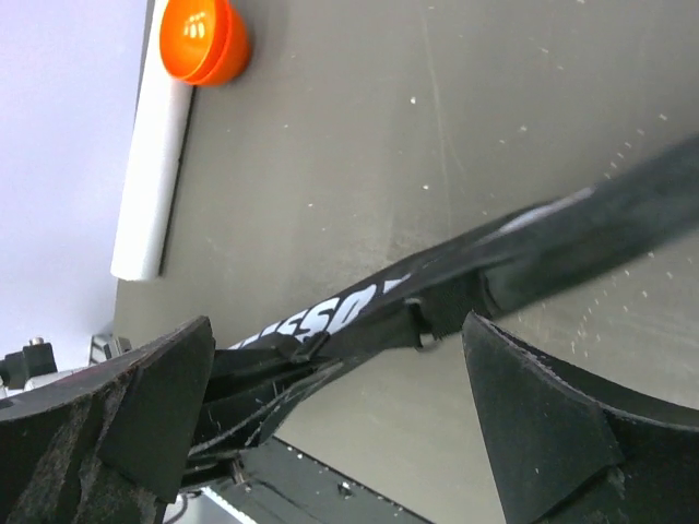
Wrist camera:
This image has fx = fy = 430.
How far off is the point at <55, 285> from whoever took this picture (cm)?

The camera is 71.1 centimetres from the point at <55, 285>.

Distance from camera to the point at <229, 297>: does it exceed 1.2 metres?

no

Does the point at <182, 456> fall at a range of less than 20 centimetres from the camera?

yes

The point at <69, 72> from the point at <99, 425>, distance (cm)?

I get 78.6 centimetres.

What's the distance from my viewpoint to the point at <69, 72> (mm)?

The camera is 668 millimetres from the point at <69, 72>.

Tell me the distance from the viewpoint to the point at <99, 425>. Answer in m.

Roughly 0.078 metres.

